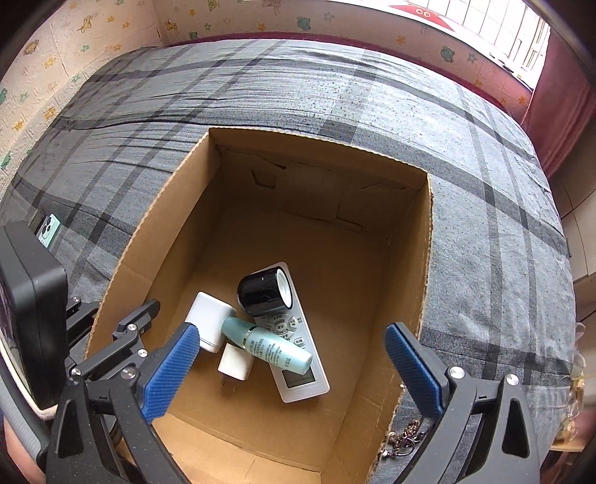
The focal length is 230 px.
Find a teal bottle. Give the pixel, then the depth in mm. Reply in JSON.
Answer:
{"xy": [268, 346], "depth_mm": 179}

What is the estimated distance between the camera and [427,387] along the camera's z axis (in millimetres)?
66

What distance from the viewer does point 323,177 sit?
0.216m

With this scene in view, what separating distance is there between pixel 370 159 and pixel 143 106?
2.067 ft

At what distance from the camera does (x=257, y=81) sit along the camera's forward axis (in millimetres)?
431

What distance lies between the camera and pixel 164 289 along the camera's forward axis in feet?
0.672

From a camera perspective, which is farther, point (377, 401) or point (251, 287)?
point (251, 287)

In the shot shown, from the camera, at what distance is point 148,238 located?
0.535 feet

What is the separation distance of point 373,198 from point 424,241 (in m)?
0.085

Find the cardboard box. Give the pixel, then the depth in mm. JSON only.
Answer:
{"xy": [425, 261], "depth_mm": 138}

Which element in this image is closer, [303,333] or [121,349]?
[121,349]

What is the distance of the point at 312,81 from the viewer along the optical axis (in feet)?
1.387

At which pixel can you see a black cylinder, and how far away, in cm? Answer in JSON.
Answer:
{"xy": [263, 290], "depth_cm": 18.2}

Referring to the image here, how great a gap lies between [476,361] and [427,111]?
1.720 ft

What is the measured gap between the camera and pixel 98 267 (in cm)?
25.2

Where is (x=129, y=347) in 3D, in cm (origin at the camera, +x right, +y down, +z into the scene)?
(-11.8, 6.4, 12.4)

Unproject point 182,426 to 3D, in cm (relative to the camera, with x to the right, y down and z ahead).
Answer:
(-11.8, 17.8, 17.4)

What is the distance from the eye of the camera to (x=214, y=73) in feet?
1.506

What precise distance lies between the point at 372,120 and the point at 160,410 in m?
0.483

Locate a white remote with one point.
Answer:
(298, 376)

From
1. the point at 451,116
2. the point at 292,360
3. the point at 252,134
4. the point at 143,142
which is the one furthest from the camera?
the point at 451,116
